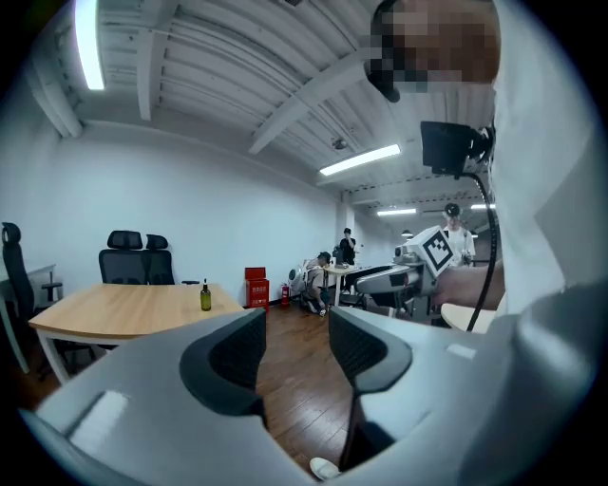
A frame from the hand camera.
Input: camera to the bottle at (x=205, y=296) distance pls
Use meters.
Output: Around 0.72m
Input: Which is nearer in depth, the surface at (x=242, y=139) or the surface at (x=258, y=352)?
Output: The surface at (x=258, y=352)
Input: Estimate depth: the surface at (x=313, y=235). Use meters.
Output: Around 3.00m
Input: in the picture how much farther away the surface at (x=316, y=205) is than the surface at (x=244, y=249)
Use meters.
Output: Around 1.02m
